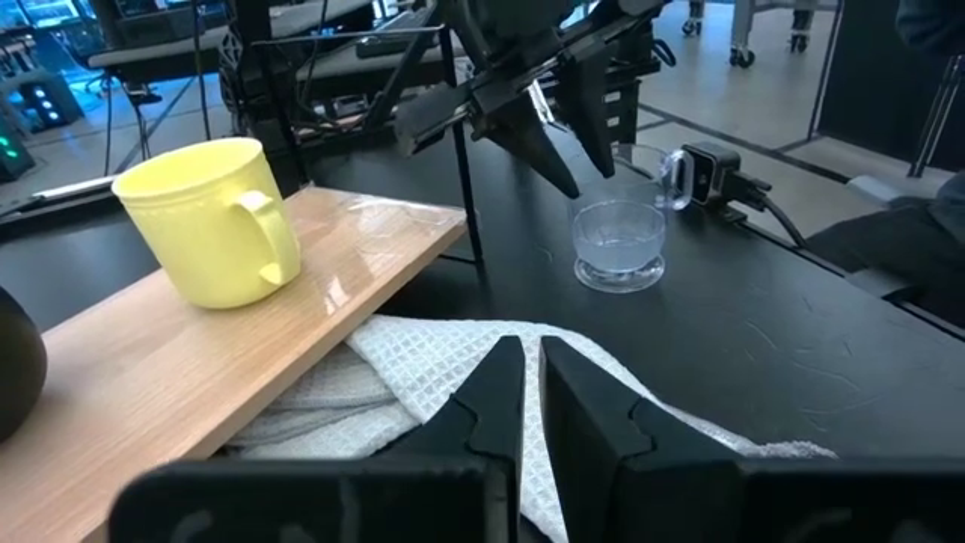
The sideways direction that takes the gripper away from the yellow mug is right.
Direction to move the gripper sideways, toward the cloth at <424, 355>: left.
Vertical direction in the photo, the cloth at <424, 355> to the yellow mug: up.
